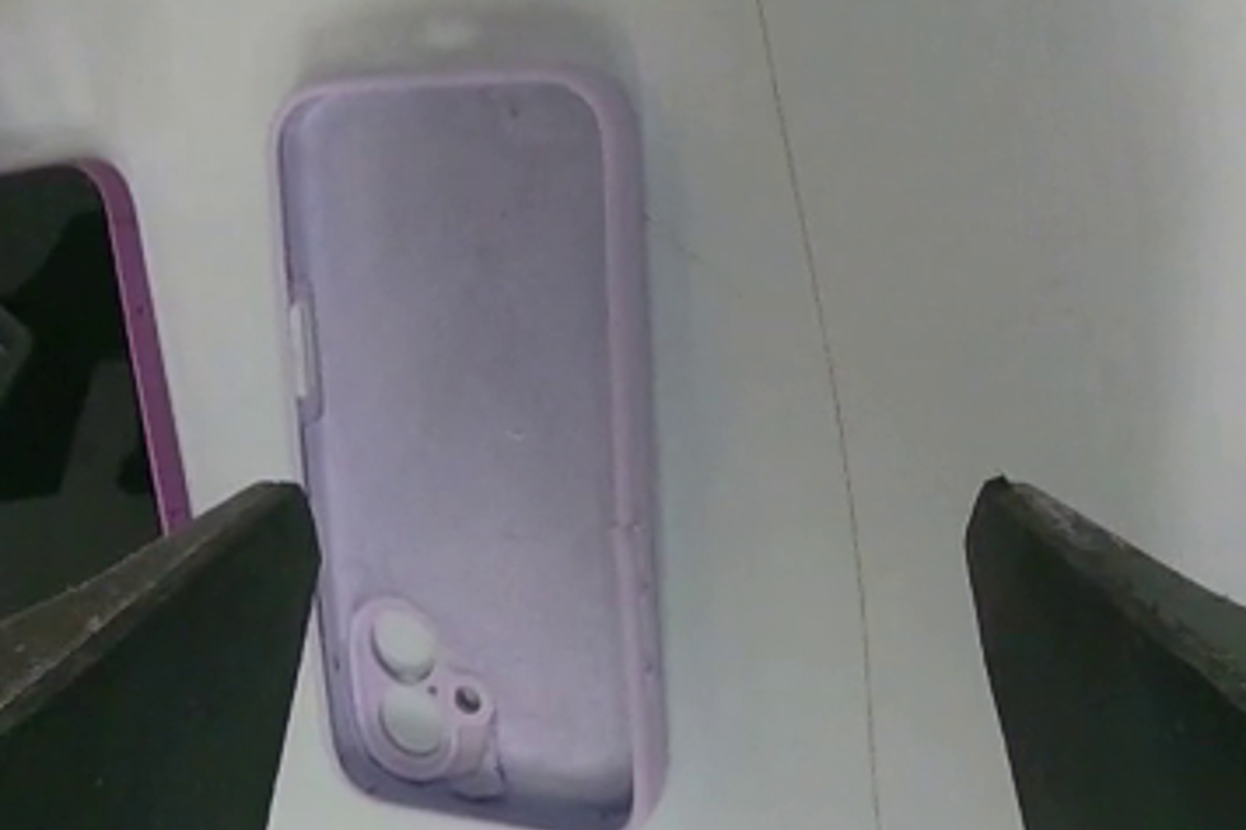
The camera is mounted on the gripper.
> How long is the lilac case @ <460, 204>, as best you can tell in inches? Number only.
6.0
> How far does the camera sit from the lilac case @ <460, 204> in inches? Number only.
10.4
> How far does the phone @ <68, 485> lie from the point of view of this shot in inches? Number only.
12.4
